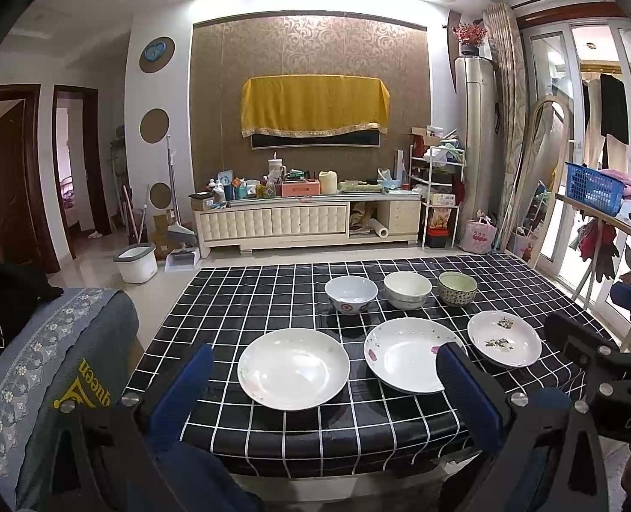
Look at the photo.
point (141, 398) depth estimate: 0.07 meters.
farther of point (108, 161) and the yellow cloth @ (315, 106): Point (108, 161).
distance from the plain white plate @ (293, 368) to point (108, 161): 3.77 meters.
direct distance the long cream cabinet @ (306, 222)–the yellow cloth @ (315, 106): 0.93 meters.
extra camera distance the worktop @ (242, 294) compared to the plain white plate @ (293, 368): 0.23 meters.
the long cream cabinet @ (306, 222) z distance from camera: 1.90 meters.
